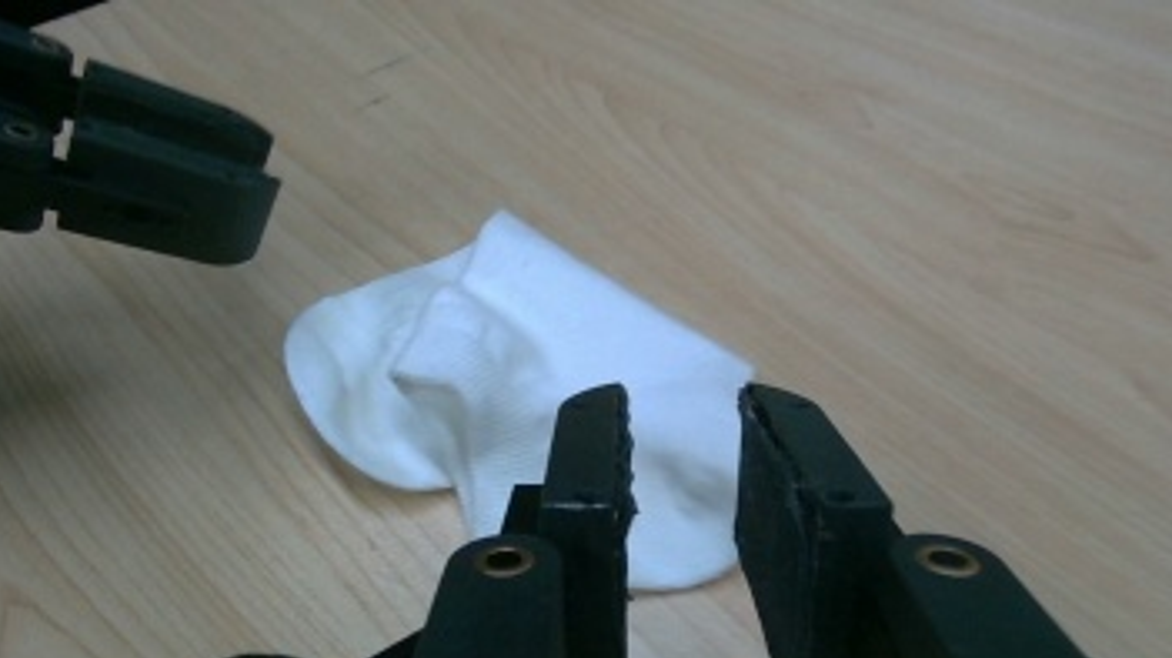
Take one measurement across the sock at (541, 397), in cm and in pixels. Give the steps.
Physical size ≈ 7.0 cm
Opposite edges: (465, 520), (614, 282)
Size in pixels = sqrt((614 - 465)^2 + (520 - 282)^2) = 281 px
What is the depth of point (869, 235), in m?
0.220
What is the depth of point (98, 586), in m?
0.161
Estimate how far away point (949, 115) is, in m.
0.257
